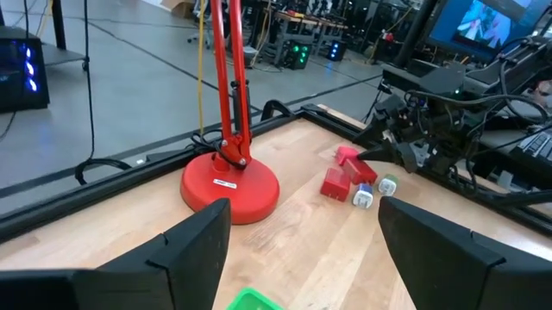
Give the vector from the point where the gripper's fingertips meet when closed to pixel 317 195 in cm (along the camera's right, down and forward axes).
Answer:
(5.7, 4.4, 36.7)

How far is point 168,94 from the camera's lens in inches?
106.61

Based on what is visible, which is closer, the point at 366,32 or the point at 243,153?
the point at 243,153

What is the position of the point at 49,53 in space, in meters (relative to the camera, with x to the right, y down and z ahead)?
(-2.061, -0.939, 2.487)

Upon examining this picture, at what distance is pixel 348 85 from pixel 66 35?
13.373 ft

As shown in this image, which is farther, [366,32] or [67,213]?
[366,32]

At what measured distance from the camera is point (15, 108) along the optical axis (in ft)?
6.000

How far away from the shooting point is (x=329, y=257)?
1.198 ft

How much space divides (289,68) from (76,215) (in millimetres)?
4955

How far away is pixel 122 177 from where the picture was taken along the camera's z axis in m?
0.361

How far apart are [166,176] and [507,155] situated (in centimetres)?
85.6

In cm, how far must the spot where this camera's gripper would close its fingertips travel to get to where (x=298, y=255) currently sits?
26.7

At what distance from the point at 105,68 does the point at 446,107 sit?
3.246 meters

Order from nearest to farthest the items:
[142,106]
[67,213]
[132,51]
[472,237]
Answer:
[472,237], [67,213], [142,106], [132,51]

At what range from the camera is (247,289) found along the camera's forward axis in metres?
0.233

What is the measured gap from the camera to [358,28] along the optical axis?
578.6 centimetres

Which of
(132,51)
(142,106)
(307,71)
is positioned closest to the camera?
(142,106)

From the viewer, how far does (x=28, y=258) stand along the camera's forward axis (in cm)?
25.8

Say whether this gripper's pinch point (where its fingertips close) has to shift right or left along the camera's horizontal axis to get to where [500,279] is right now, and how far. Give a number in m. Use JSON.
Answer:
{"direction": "right", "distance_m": 0.034}

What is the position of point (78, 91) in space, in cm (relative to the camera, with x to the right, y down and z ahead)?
(-164.2, -54.3, 226.5)

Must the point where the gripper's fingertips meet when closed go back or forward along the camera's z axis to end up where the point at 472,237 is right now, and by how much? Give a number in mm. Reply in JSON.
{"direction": "back", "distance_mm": 40}

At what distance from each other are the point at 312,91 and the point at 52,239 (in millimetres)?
4052

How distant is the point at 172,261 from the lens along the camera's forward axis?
0.061 meters

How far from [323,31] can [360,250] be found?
5.934m

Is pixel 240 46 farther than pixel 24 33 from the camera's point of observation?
No

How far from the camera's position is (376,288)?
0.341m

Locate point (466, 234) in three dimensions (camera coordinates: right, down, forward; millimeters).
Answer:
(49, 20, 72)
